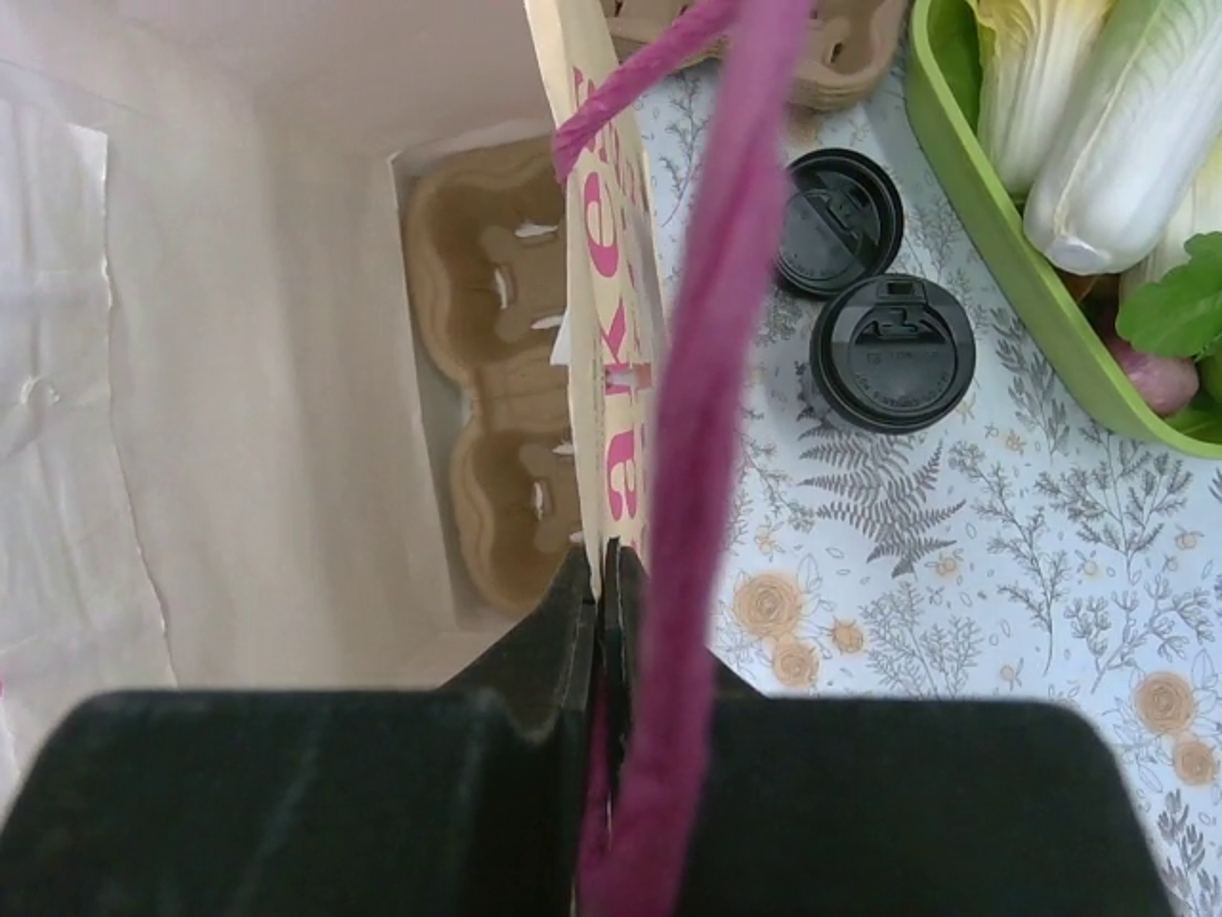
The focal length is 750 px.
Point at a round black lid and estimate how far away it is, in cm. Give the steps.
Location: (892, 344)
Opposite edges: (810, 354), (974, 354)
Size in the image = 974 − 810 = 164 px
True size ≈ 8.7 cm
Distance = focal length × true size ÷ size in the image = 750 × 8.7 ÷ 164 = 39.8 cm
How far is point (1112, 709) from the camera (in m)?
0.483
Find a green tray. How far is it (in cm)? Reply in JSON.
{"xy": [951, 100], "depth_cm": 44.5}
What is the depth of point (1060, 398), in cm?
50.6
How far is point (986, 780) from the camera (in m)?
0.032
